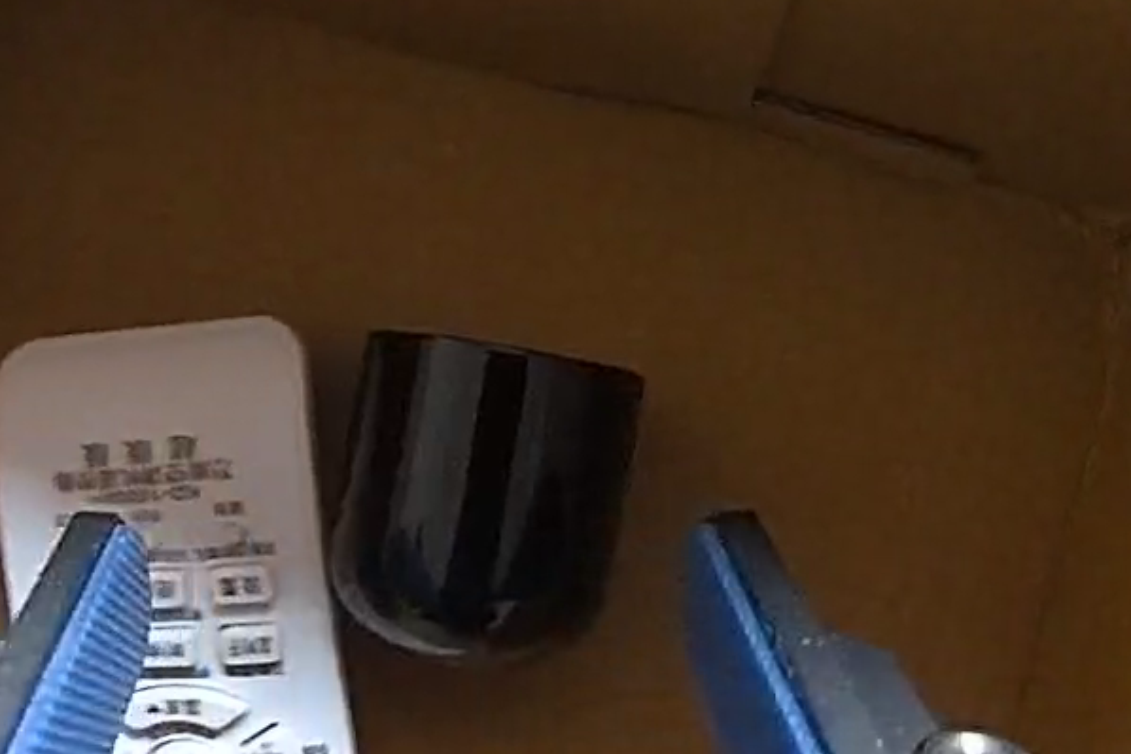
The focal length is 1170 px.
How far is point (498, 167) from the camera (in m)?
0.17
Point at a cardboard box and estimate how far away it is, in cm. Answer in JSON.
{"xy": [1099, 174], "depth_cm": 14.7}
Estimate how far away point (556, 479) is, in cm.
14.0
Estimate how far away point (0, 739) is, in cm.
8.1
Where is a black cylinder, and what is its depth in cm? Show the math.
Position in the image: (490, 463)
Edge pixels: (452, 657), (507, 349)
Size in the image = √((507 - 452)² + (657 - 349)²) = 313 px
Real size ≈ 3.9 cm
Distance from the camera = focal length × real size / size in the image = 1170 × 3.9 / 313 = 14.6 cm
